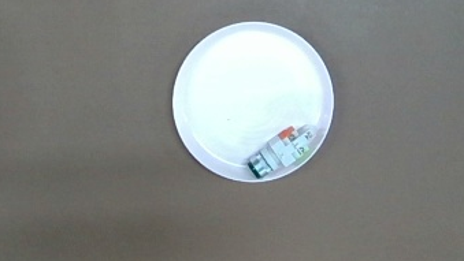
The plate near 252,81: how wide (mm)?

Around 184 mm, I'd say.

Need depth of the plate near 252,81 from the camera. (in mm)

618 mm or so.

